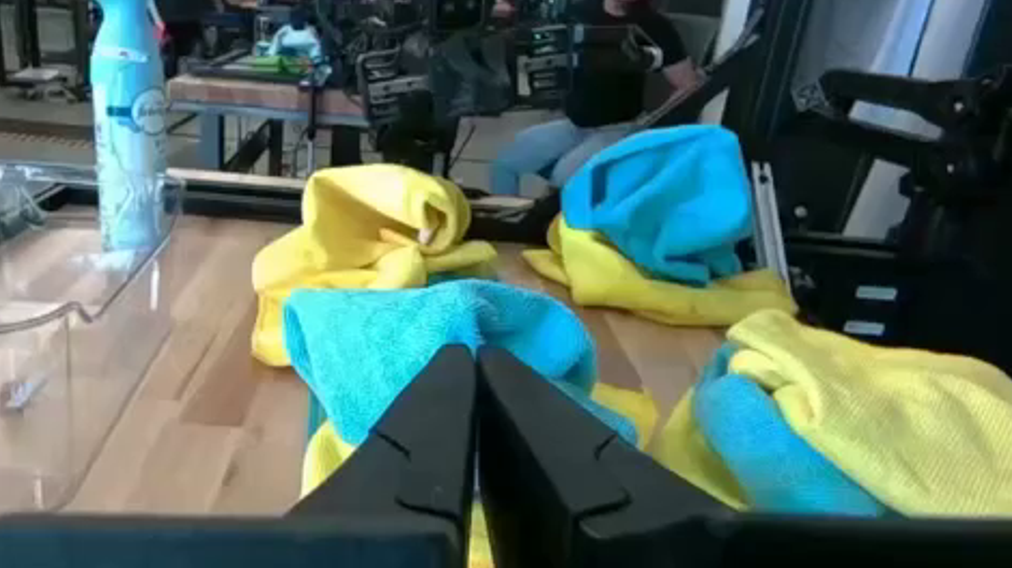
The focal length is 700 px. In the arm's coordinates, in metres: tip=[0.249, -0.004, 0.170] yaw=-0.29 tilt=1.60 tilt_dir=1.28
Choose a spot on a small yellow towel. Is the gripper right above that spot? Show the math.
Small yellow towel: at (916, 416)
Where the gripper would land: below the picture
Error right in the picture ~ 0.231 m
Error up in the picture ~ 0.186 m
Picture right, in the arm's axes = (cos(yaw), sin(yaw)) = (cos(-0.29), sin(-0.29)) = (0.958, -0.286)
Picture up, in the arm's axes = (-sin(yaw), cos(yaw)) = (0.286, 0.958)
Move = error right * picture right + error up * picture up = 0.231 * (0.958, -0.286) + 0.186 * (0.286, 0.958) = (0.274, 0.112) m
Target = tip + move = (0.249, -0.004) + (0.274, 0.112) = (0.523, 0.108) m
Length of the move = sqrt(0.274**2 + 0.112**2) = 0.296 m
Lined up (within 0.02 m)? 0.296 >= 0.02, so no
